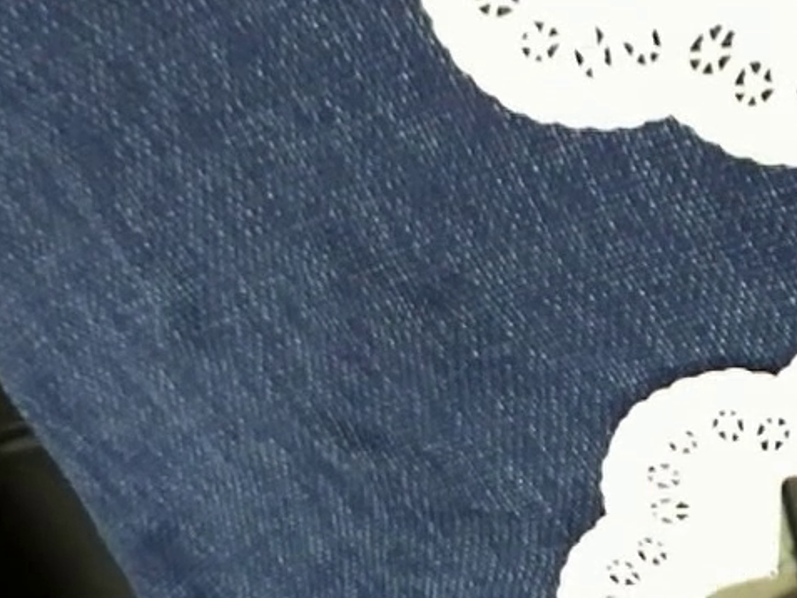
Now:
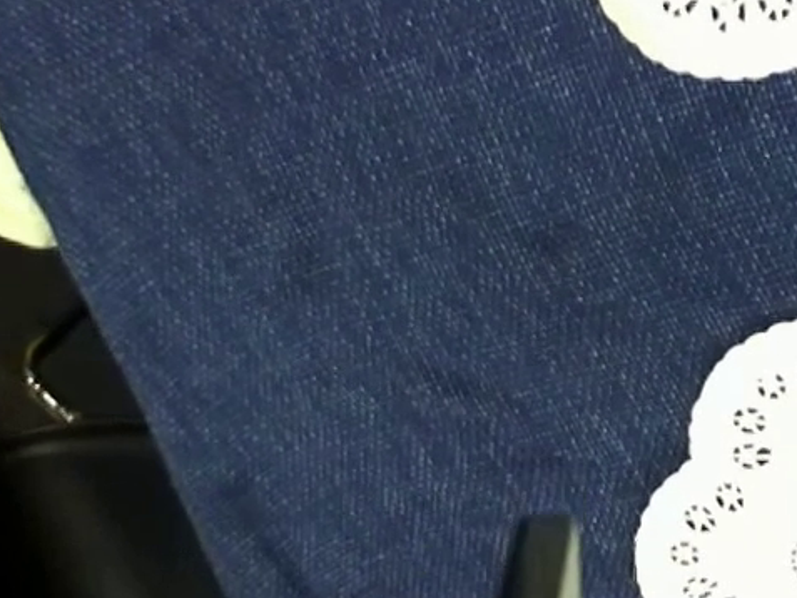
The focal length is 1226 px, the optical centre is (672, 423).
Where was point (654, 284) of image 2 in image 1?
[549, 337]
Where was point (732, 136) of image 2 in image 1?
[614, 184]
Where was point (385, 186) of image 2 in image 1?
[260, 241]
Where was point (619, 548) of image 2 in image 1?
[548, 596]
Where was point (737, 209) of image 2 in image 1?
[627, 260]
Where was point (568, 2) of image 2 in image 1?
[422, 47]
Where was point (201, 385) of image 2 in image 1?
[108, 437]
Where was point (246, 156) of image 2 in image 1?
[115, 213]
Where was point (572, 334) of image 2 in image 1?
[471, 387]
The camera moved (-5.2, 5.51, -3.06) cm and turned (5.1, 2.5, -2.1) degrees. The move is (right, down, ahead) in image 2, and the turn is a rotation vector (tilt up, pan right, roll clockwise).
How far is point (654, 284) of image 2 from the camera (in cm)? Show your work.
Same point in image 1: (549, 337)
Lens distortion: small
Corrected for the turn = (549, 337) rotated by (-5.1, -2.5, 2.1) degrees = (496, 441)
Parallax in x = 496 - 654 = -158 px
Pixels from centre = 496 - 672 = -176 px
Depth = (focal length * move right - pixels from centre * move ahead) / parallax = (1226 * (-5.2) - (-176) * (-3.06)) / (-158) = (-6375.2 - 538.56) / (-158) = -6913.76 / (-158) = 43.8 cm
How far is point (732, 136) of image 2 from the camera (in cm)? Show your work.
Same point in image 1: (614, 184)
Lens distortion: small
Corrected for the turn = (614, 184) rotated by (-5.1, -2.5, 2.1) degrees = (568, 292)
Parallax in x = 568 - 732 = -164 px
Pixels from centre = 568 - 672 = -104 px
Depth = (focal length * move right - pixels from centre * move ahead) / parallax = (1226 * (-5.2) - (-104) * (-3.06)) / (-164) = (-6375.2 - 318.24) / (-164) = -6693.44 / (-164) = 40.8 cm
